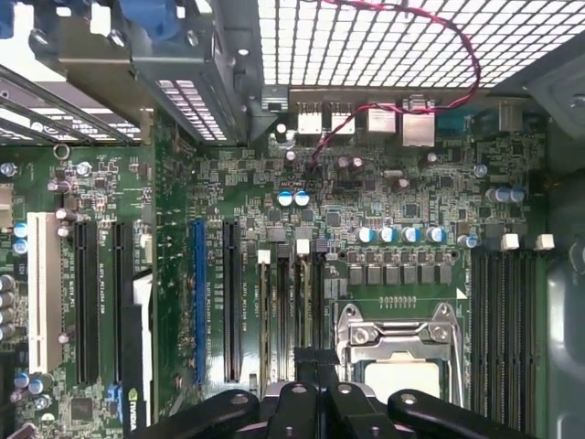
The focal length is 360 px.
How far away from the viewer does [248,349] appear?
0.21 metres

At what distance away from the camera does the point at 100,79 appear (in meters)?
0.11

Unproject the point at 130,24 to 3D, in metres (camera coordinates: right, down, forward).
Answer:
(-0.043, -0.053, 0.095)

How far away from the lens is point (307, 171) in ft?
0.64

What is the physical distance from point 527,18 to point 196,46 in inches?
4.13

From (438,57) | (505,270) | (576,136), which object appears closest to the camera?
(438,57)

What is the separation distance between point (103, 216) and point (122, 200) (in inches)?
0.54

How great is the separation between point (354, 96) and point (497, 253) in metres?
0.12

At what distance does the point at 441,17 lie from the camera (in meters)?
0.10

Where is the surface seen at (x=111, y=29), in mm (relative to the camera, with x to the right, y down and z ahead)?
(-48, -52, 96)

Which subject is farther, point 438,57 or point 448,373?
point 448,373

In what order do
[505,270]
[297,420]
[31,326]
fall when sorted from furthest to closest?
[505,270], [31,326], [297,420]

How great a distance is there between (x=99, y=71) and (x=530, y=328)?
0.25m

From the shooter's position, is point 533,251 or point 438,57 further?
point 533,251

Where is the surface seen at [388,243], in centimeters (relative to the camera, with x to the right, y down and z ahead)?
(5.7, 1.1, 21.1)

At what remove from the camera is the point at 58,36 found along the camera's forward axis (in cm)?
9.7

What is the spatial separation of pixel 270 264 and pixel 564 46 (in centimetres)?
16.0

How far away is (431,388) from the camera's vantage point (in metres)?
0.20

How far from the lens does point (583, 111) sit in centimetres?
14.9

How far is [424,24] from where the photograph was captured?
117 mm

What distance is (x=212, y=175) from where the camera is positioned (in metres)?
0.21

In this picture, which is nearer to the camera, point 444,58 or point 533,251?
point 444,58

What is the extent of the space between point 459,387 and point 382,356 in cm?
5.1
